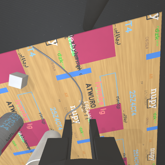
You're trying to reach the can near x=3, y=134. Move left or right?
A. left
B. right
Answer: A.
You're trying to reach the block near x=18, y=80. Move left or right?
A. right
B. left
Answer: B.
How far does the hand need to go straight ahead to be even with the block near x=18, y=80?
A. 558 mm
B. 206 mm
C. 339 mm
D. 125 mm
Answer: D.
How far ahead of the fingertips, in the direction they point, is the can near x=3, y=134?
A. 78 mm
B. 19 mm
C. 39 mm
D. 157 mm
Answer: A.
